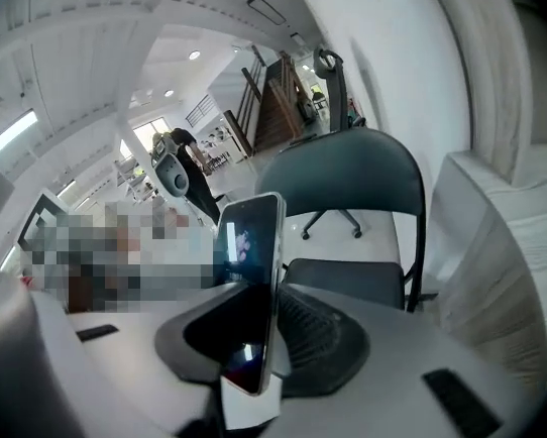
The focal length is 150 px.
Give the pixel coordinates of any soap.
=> No soap in view.
